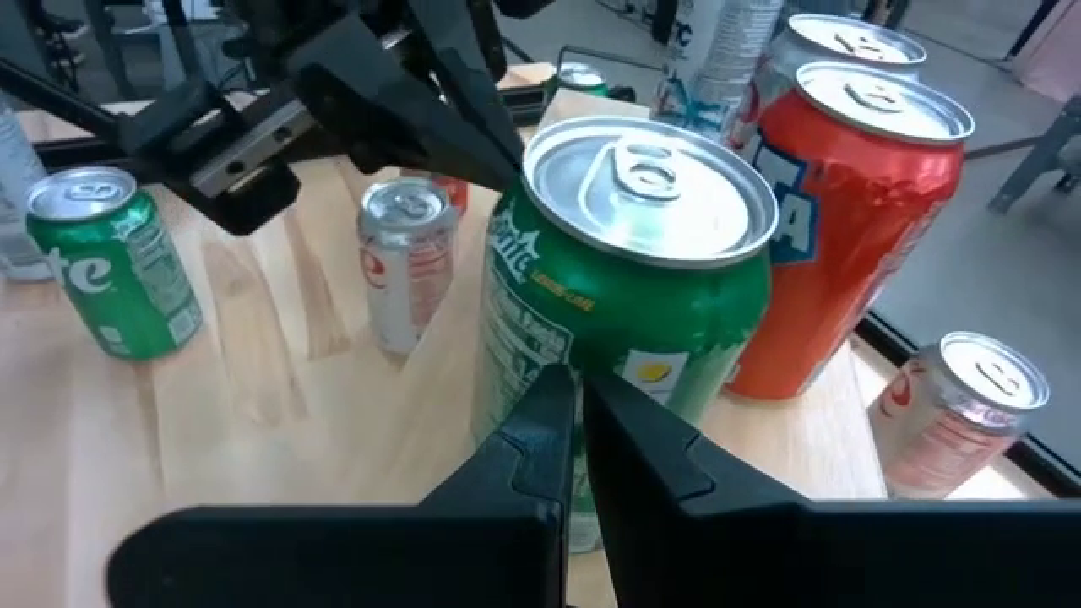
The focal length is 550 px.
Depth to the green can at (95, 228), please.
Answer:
31.0 cm.
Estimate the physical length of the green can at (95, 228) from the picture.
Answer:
12.7 cm.
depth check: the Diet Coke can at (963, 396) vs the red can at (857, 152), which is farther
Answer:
The Diet Coke can.
